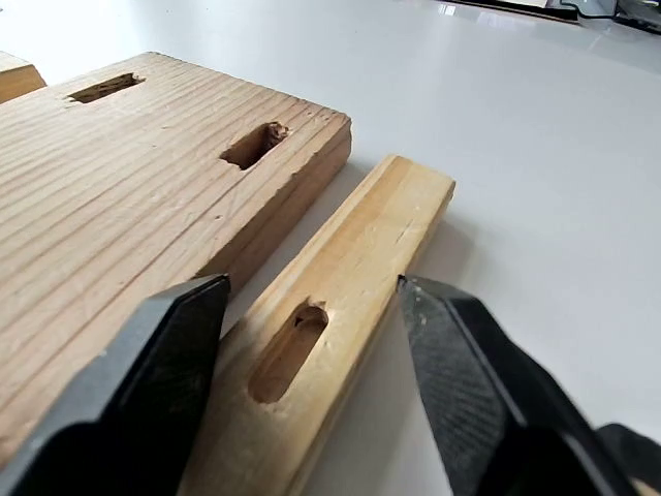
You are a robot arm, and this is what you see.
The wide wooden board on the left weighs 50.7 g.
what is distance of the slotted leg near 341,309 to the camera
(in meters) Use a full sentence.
The distance from the camera to the slotted leg near 341,309 is 0.096 meters.
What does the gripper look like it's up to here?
Handling slotted wooden parts
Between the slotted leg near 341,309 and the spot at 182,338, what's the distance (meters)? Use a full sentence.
The distance from the slotted leg near 341,309 to the spot at 182,338 is 0.045 meters.
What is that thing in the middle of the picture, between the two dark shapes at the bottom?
A narrow wooden bar with a slot
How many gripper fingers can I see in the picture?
There are two gripper fingers.
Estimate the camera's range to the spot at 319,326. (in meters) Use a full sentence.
Relative to the camera, the spot at 319,326 sits at a depth of 0.097 meters.
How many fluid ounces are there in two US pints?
Two US pints make 32 US fluid ounces.
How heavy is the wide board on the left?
50.7 g
